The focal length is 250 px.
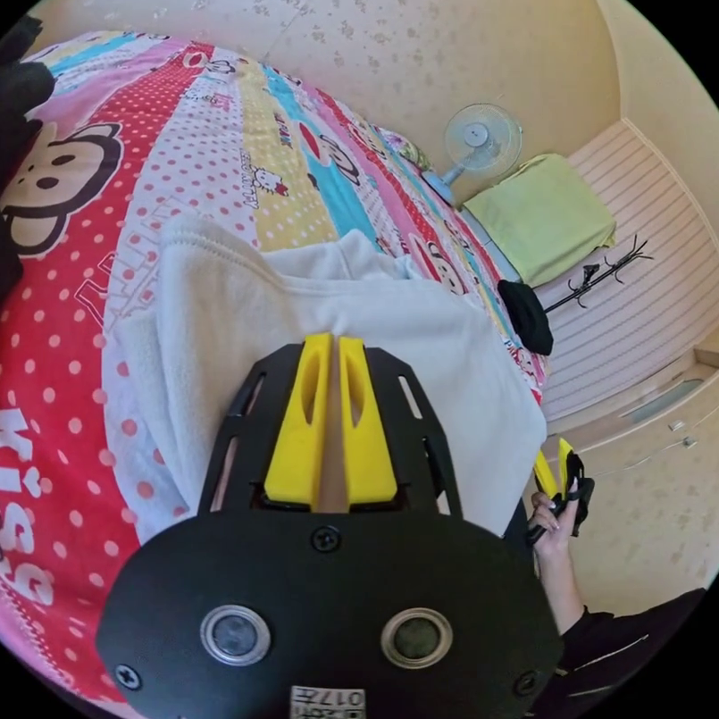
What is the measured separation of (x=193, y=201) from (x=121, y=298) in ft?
0.35

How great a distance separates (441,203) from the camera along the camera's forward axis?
3.457ft

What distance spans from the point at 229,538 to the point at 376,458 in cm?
4.6

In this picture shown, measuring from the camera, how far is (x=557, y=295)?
1824 mm

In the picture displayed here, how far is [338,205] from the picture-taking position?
1.052 feet

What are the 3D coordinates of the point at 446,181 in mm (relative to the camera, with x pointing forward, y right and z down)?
(1226, 540, -1037)

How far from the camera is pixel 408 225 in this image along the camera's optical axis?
0.52 metres

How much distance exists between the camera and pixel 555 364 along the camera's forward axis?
204.5 cm

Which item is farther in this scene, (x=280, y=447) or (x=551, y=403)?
(x=551, y=403)

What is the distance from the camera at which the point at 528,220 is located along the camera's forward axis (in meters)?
1.64

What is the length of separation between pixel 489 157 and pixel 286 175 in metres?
1.34

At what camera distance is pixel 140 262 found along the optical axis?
113mm

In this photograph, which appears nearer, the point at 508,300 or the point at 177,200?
the point at 177,200

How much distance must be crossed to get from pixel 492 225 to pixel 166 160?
236.6 centimetres

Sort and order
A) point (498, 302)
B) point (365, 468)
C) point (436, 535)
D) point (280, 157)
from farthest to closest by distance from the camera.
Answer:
point (498, 302) → point (280, 157) → point (365, 468) → point (436, 535)

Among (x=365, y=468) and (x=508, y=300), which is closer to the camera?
(x=365, y=468)

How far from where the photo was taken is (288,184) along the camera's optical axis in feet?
0.83

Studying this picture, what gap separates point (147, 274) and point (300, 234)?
0.502ft

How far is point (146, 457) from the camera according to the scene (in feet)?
0.28

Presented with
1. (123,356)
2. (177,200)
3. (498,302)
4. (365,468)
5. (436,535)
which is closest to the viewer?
(436,535)

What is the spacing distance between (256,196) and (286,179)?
84 millimetres

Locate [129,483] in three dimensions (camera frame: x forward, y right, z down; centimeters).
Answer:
(7.4, -9.9, 5.8)

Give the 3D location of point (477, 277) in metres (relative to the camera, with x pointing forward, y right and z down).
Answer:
(0.751, 0.389, -0.260)
